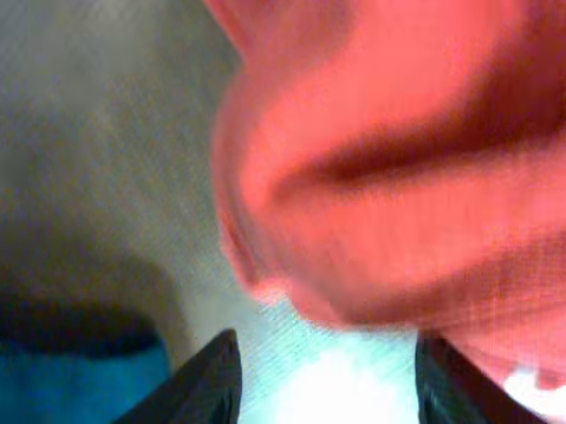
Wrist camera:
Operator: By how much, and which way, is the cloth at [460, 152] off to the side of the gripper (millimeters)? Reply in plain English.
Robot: The left/right gap between the gripper fingers and the cloth at [460, 152] measures 33 millimeters to the right.
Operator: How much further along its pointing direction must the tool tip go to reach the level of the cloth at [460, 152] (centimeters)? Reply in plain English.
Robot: The axial distance from the jaws to the cloth at [460, 152] is 2.2 centimeters.
